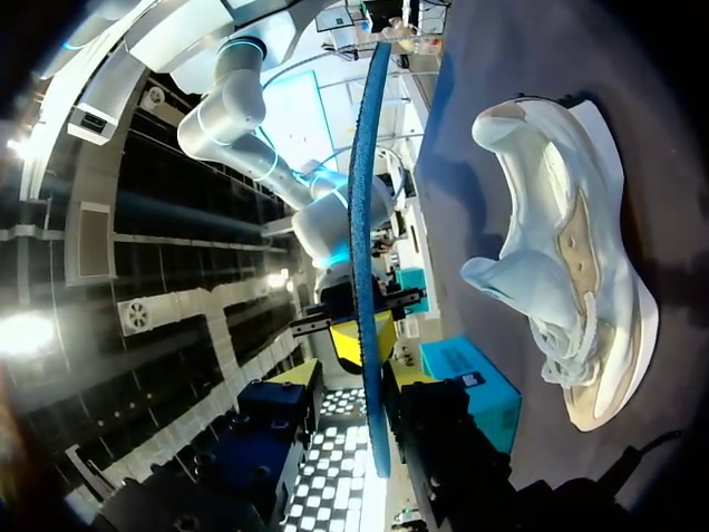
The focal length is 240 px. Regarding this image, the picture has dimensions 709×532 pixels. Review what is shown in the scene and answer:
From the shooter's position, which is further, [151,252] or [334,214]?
[151,252]

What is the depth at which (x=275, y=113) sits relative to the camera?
1705 millimetres

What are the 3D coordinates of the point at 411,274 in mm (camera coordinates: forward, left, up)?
(1515, -376, -58)

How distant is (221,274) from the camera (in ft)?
16.12

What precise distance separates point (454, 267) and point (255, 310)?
20.355ft

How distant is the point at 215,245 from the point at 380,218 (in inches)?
218.25

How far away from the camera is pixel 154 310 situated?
2979 millimetres

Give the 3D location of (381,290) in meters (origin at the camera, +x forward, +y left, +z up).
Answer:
(0.248, -0.029, -0.026)

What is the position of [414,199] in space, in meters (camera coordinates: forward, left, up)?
(1.486, -0.394, 0.444)

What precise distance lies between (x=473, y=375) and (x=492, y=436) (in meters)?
0.15

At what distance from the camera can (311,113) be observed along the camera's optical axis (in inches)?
66.65

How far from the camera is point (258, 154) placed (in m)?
0.48

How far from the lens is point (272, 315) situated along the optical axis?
260.30 inches

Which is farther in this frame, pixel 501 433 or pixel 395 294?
pixel 501 433

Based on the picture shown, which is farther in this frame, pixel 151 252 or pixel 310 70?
pixel 151 252

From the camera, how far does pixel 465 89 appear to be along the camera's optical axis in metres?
0.29

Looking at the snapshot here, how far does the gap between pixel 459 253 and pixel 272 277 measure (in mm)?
6919

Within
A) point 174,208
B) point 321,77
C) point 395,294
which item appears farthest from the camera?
point 174,208

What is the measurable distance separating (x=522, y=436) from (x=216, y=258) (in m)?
5.81

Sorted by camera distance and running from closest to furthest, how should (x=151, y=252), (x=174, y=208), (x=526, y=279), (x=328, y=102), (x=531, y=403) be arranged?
(x=526, y=279)
(x=531, y=403)
(x=328, y=102)
(x=151, y=252)
(x=174, y=208)

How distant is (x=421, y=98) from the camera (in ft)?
7.46

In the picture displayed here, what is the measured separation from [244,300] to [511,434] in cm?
621.3

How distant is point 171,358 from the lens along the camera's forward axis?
3090 millimetres
